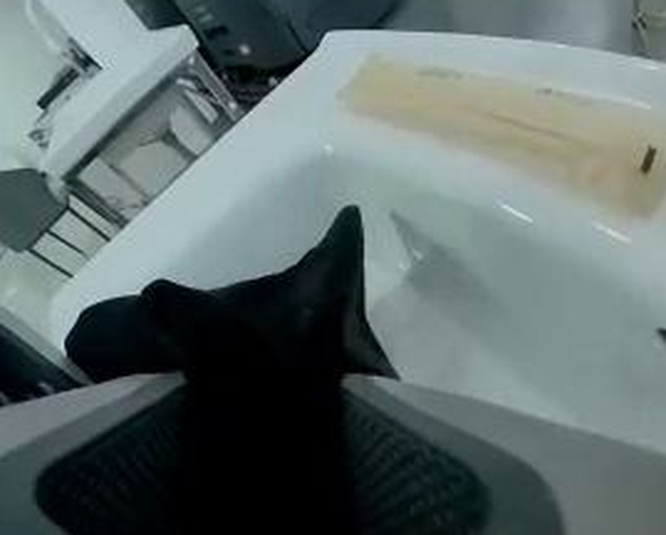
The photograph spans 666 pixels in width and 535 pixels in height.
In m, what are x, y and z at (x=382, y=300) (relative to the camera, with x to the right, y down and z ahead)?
(0.039, 0.027, 0.304)

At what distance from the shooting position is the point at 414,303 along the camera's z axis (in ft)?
0.95

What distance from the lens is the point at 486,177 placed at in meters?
0.19

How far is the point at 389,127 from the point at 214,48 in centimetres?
139.2

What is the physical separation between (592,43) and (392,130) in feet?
3.37

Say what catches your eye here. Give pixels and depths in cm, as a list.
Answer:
- wooden board (511, 132): 18.3 cm
- white sink (548, 281): 17.8 cm

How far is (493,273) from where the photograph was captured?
0.21m

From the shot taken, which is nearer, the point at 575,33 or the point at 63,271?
the point at 575,33

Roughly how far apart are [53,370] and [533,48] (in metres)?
0.33

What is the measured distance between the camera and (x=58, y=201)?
5.253 ft

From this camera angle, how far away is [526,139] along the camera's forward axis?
17.7cm

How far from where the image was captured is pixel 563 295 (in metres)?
0.17

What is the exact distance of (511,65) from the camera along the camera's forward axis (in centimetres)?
19.4

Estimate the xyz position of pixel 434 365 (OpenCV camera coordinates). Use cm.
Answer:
(7.2, 6.9, 26.8)

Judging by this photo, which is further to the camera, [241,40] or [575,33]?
[241,40]

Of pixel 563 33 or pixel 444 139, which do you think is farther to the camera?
pixel 563 33

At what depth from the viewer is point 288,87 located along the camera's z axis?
32.6 centimetres

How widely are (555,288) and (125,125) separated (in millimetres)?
909
